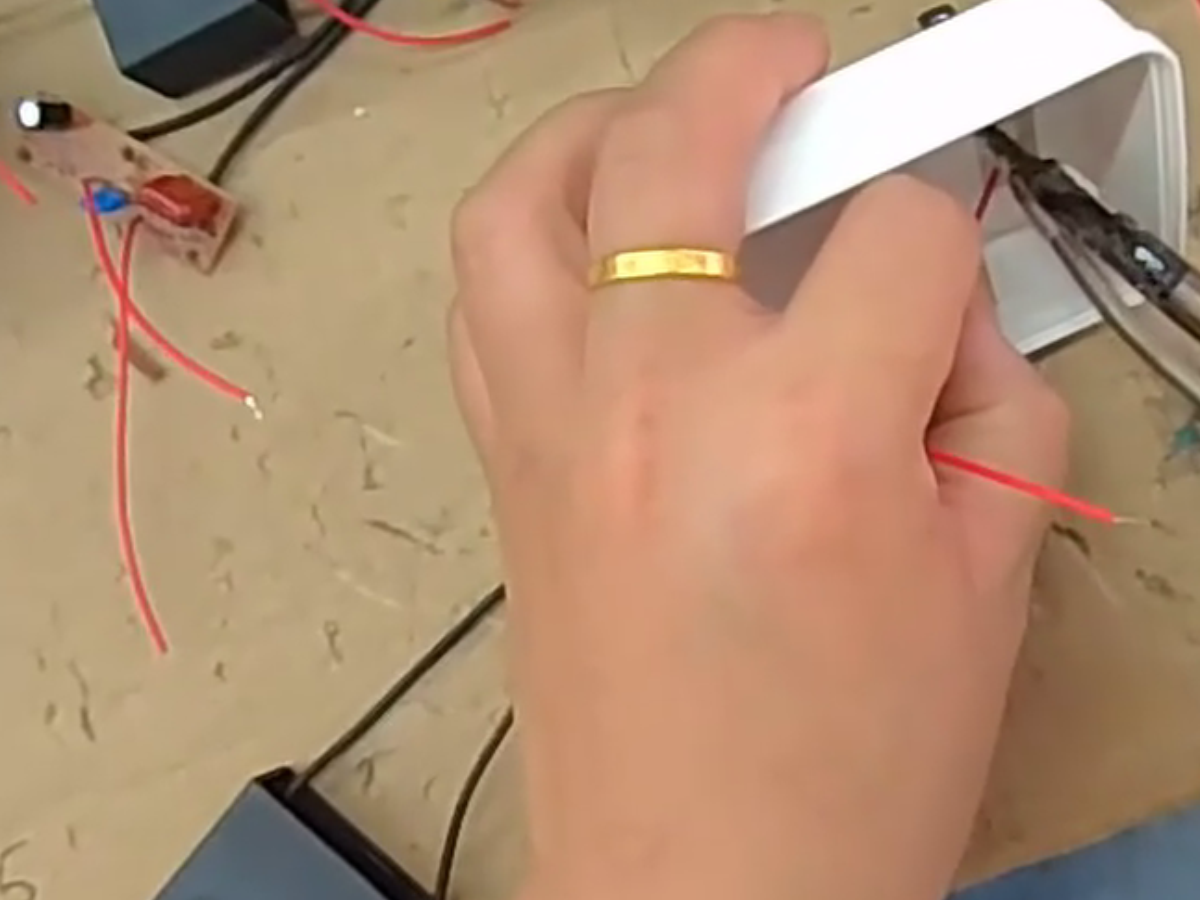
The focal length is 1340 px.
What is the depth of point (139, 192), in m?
0.238
